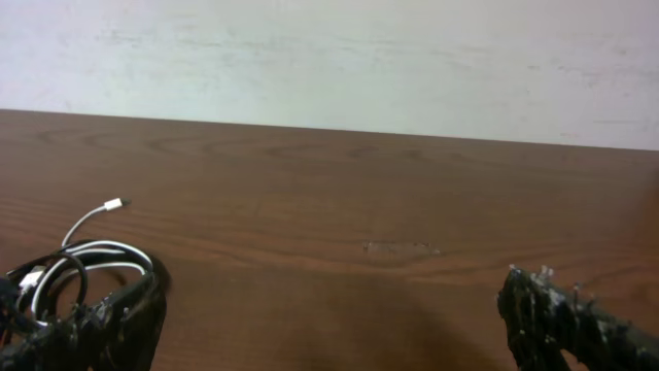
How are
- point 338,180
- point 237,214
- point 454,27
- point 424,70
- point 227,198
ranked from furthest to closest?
point 424,70 > point 454,27 > point 338,180 > point 227,198 > point 237,214

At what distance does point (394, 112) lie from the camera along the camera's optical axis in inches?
23.16

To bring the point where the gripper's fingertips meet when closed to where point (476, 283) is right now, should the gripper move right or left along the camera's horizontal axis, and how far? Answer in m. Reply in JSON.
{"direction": "right", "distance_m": 0.142}

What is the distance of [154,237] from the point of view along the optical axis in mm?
352

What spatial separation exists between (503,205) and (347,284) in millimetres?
244

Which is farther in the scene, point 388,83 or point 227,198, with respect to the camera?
point 388,83

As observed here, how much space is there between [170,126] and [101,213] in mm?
259

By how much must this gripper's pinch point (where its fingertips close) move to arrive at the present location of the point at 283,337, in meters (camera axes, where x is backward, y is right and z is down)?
(-0.167, -0.033, 0.086)

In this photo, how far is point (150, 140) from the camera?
0.548 m

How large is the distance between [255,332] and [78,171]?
0.373 m

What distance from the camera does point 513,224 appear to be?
1.289 feet

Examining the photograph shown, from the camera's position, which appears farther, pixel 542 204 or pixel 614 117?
pixel 614 117

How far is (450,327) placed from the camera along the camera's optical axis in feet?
0.899

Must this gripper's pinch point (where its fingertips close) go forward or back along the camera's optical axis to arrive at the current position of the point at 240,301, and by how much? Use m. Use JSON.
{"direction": "forward", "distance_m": 0.194}

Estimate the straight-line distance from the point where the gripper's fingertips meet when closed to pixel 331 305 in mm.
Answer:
207

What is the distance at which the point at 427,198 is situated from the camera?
431 mm

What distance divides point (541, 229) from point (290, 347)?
1.030 ft

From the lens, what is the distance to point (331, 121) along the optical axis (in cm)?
60.5

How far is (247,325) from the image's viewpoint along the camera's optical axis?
27.0 cm

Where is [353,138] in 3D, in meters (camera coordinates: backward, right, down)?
(-0.579, 0.047, -0.078)

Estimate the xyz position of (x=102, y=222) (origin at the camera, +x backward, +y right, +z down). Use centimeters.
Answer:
(-37.0, -25.0, 4.3)

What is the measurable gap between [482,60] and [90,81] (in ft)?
2.240

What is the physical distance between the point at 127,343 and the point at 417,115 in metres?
0.573

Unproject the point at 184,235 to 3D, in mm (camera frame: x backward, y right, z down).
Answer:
(-357, -152, 55)

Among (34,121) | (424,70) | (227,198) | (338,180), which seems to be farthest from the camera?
(34,121)

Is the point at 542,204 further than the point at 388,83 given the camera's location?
No

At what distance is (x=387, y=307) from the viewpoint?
0.289 m
